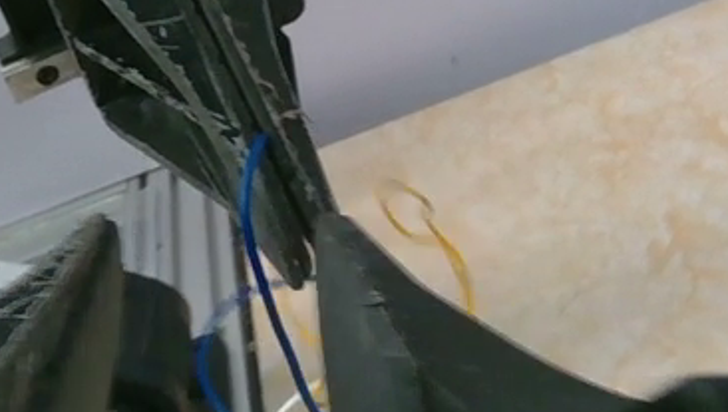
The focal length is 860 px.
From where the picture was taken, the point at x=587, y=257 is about 54.5 cm away.
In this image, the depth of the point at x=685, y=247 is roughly 52.8 cm.
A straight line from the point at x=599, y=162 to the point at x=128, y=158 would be 38.3 cm long.
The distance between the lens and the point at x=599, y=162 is 59.5 cm.
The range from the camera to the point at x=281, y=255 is 16.3 cm.
